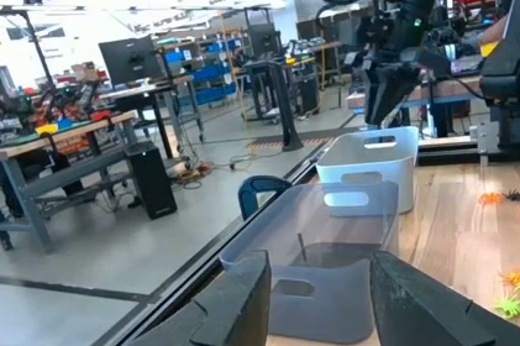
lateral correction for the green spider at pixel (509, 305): Right.
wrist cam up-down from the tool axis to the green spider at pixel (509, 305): Down 14.9cm.
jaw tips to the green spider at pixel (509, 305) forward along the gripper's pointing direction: 20.2cm.
